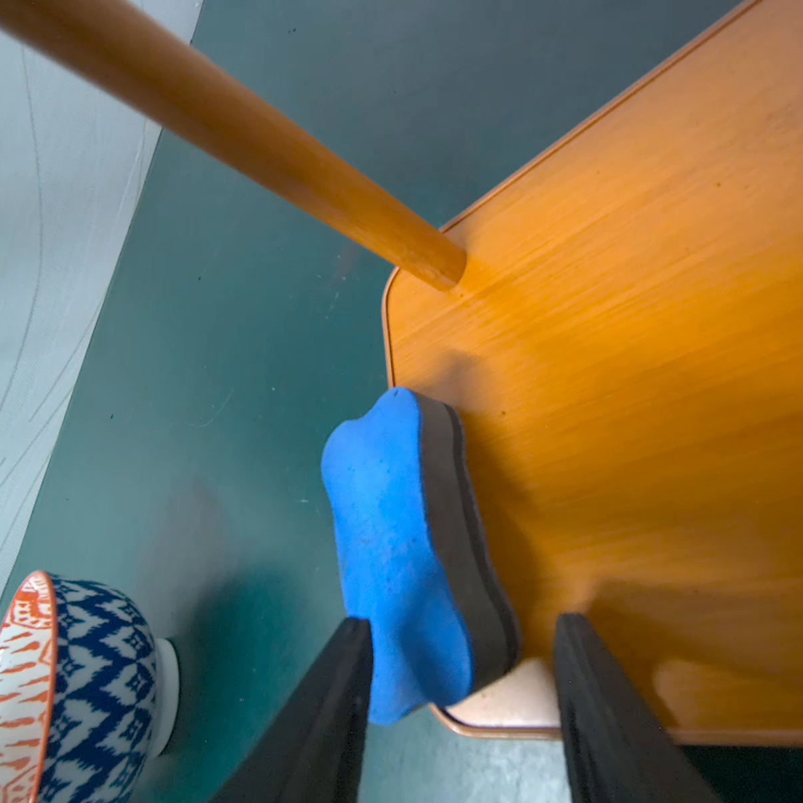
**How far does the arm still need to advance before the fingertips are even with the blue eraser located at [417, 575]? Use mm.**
15 mm

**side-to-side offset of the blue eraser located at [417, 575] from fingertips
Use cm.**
left by 1.2 cm

